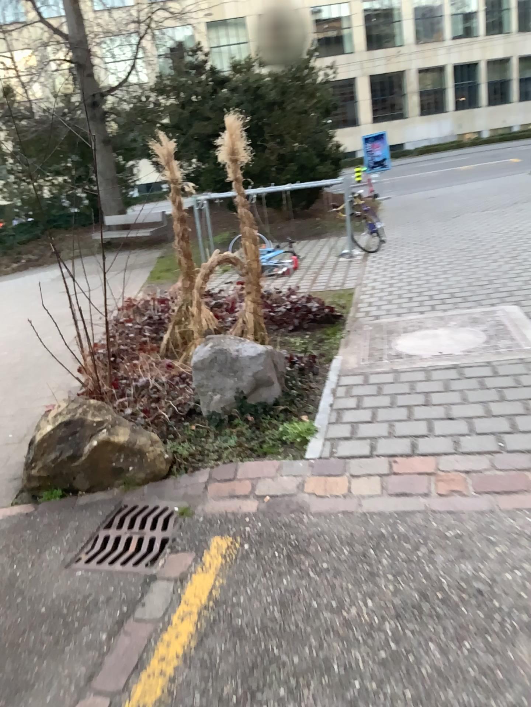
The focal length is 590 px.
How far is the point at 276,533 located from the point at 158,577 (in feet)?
1.66

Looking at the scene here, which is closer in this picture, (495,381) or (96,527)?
(96,527)

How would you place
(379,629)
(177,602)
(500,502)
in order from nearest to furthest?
(379,629) < (177,602) < (500,502)

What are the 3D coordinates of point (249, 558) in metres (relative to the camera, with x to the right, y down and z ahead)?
(-0.06, 0.84, 2.33)

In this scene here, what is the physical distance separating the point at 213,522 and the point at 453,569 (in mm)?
1040

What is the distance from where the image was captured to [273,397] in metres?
3.55

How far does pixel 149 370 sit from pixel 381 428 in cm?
174

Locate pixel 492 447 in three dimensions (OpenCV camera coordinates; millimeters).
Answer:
(1078, 481, 2789)

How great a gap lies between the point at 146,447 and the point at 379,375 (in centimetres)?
159

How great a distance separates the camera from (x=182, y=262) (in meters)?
4.18

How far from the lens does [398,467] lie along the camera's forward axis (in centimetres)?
275

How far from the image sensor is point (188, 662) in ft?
6.13

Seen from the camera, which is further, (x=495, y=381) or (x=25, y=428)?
(x=25, y=428)

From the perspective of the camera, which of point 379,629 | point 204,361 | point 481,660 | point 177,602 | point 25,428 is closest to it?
point 481,660

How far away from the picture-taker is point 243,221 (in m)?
4.23

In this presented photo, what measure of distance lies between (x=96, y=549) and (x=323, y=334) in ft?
9.25

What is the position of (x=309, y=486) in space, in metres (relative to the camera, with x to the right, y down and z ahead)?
(0.21, 0.65, 2.75)

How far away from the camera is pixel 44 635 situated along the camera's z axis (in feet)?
6.83

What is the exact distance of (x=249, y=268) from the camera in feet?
14.2

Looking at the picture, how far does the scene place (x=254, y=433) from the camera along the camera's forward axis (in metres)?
3.29

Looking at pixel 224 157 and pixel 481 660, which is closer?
pixel 481 660

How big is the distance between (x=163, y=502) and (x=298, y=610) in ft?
3.34

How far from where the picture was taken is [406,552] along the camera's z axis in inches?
87.2
